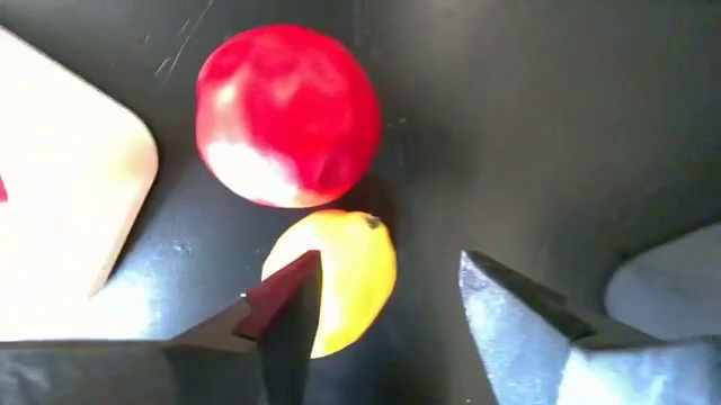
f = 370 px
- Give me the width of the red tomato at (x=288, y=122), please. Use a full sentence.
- The real-world width of the red tomato at (x=288, y=122) is close to 6.2 centimetres.
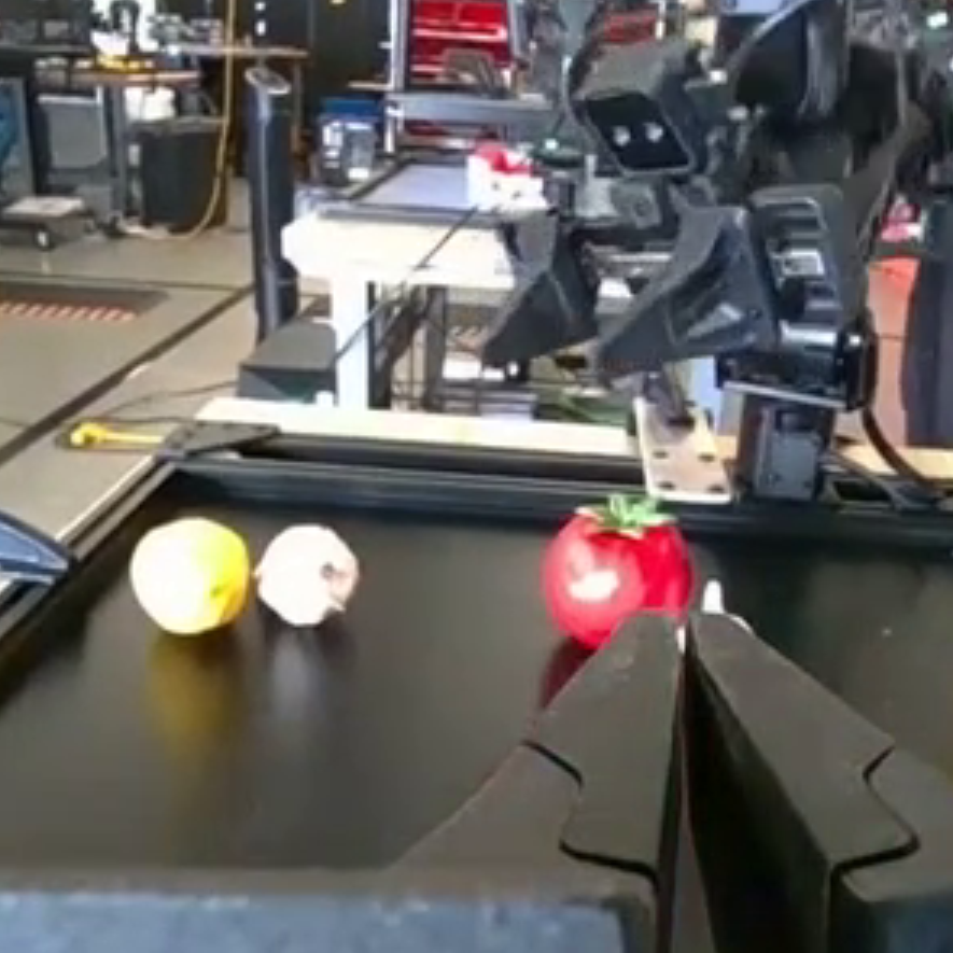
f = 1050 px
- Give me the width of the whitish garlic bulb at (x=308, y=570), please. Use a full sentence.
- The real-world width of the whitish garlic bulb at (x=308, y=570) is close to 4.4 centimetres.
